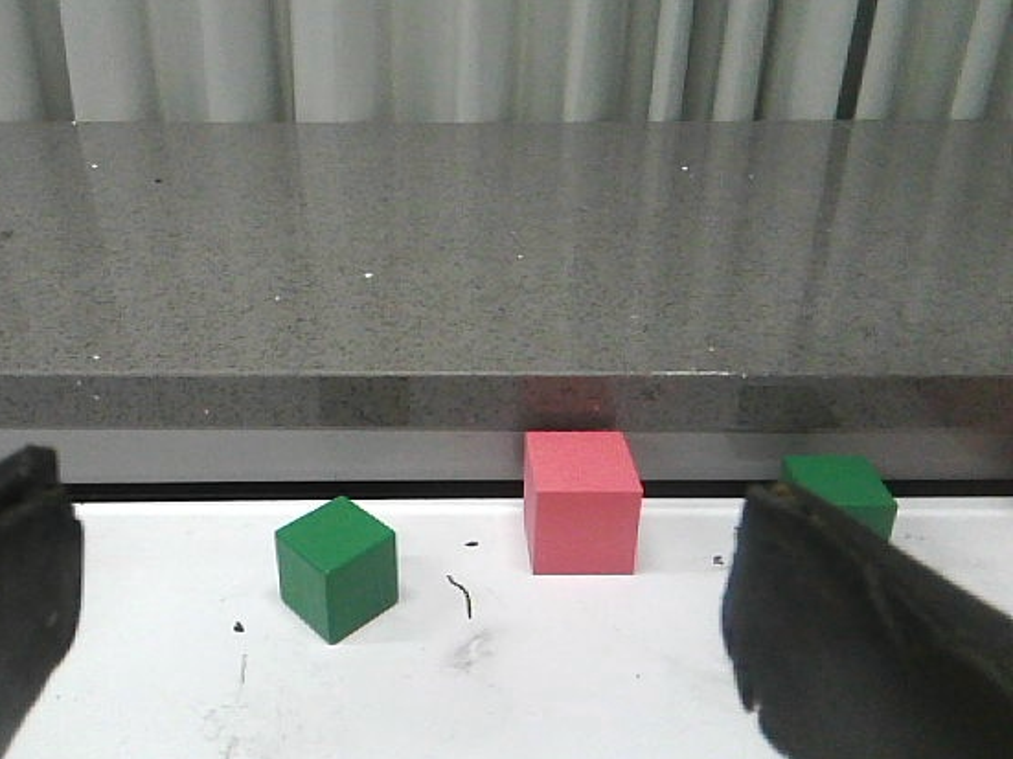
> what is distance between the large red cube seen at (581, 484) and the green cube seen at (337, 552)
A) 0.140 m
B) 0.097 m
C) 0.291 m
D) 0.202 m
A)
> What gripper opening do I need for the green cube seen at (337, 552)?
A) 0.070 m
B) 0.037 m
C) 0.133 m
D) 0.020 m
A)
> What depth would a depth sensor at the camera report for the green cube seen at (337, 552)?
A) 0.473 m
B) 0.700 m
A)
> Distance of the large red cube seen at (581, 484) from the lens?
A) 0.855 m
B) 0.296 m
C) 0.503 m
C)
